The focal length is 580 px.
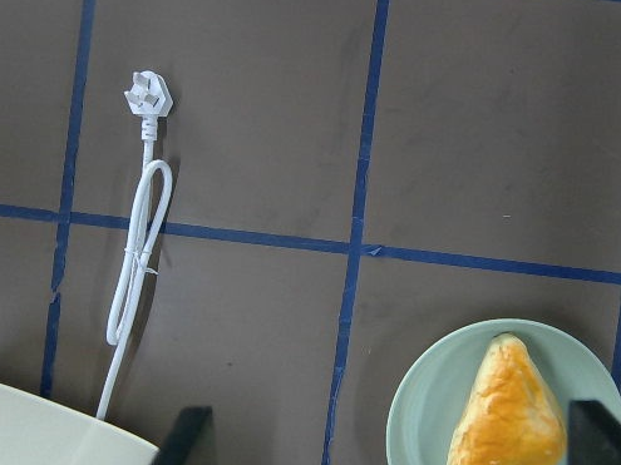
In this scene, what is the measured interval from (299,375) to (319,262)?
0.098m

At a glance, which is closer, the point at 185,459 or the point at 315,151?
the point at 185,459

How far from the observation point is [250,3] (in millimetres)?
482

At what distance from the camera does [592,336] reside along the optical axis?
49.3 cm

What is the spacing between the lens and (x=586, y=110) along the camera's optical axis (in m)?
0.478

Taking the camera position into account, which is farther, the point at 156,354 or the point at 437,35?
the point at 156,354

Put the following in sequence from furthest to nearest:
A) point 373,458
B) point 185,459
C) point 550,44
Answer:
point 373,458 > point 550,44 > point 185,459

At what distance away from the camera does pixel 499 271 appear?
492 mm

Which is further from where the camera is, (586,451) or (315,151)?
(315,151)

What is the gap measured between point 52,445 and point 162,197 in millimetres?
202

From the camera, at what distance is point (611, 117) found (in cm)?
47.8

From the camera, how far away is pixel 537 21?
47.4cm

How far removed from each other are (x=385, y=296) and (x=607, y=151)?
0.741 feet

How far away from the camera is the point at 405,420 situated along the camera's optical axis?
19.33 inches

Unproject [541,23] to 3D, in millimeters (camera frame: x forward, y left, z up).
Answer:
(474, -194, 176)

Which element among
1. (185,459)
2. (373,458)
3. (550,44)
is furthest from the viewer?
(373,458)

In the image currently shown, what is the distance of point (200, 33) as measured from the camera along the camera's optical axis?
486 millimetres

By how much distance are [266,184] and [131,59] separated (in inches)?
6.04

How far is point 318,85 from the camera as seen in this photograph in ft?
1.593

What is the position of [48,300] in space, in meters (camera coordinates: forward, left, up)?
(0.510, 0.221, -0.057)

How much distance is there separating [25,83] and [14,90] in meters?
0.011

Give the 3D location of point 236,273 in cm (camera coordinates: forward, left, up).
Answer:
(50.1, 6.2, -3.5)

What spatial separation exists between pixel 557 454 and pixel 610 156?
24.8 centimetres
